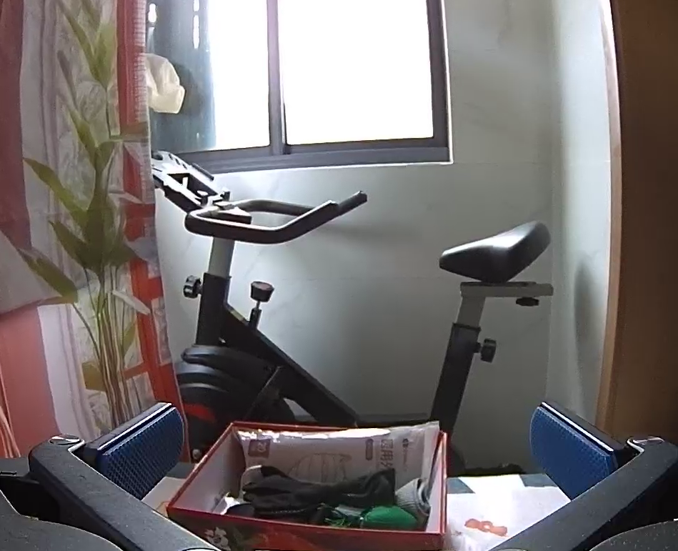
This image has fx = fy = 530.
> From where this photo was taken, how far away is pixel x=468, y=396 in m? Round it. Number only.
1.5
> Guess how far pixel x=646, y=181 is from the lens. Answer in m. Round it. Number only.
0.7
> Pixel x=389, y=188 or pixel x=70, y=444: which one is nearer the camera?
pixel x=70, y=444
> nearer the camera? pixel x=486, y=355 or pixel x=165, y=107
pixel x=486, y=355
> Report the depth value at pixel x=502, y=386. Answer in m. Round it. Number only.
1.5
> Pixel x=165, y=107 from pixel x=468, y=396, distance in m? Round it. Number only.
1.3
